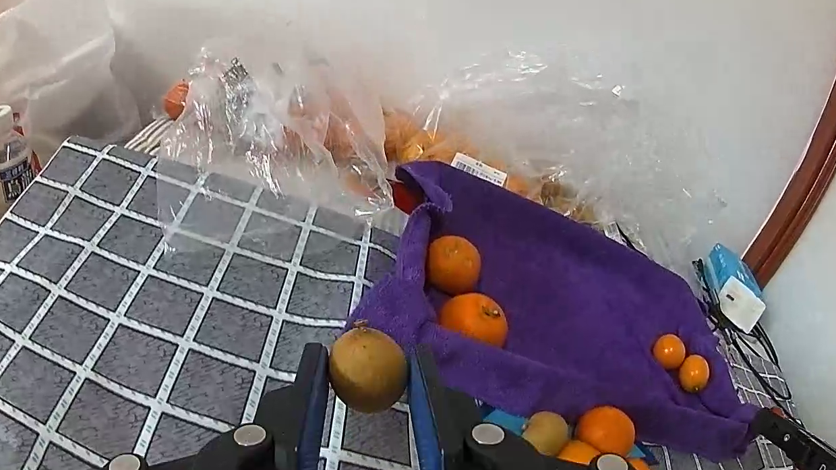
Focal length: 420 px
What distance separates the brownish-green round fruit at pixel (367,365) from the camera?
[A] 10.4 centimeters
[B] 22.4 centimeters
[A] 10.4 centimeters
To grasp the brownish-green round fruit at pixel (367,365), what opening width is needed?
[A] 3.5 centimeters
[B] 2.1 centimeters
[B] 2.1 centimeters
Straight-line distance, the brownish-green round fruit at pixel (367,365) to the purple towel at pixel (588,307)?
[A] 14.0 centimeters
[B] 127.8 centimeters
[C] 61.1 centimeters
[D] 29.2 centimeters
[D] 29.2 centimeters
